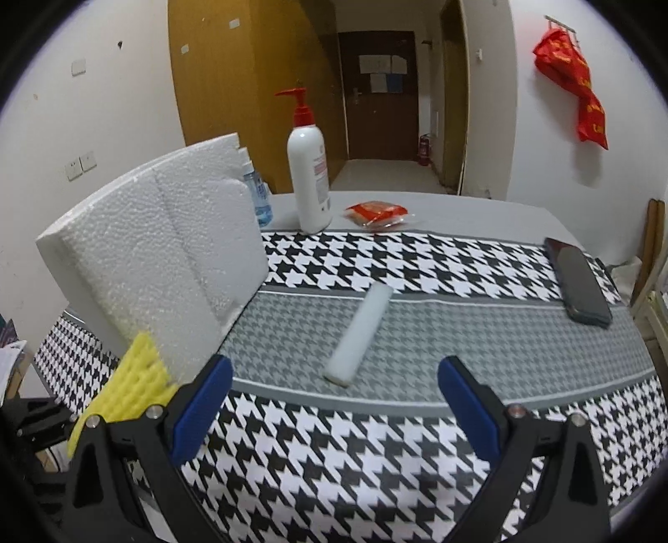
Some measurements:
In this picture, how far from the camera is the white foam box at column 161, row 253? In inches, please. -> Relative to the camera, the white foam box at column 161, row 253 sits at a depth of 5.4 inches.
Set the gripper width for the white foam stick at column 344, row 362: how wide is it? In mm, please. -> For the white foam stick at column 344, row 362, the width is 22 millimeters.
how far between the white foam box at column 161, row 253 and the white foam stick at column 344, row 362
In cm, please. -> The white foam box at column 161, row 253 and the white foam stick at column 344, row 362 are 14.9 centimeters apart.
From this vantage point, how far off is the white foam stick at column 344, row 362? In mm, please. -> The depth of the white foam stick at column 344, row 362 is 182 millimeters.
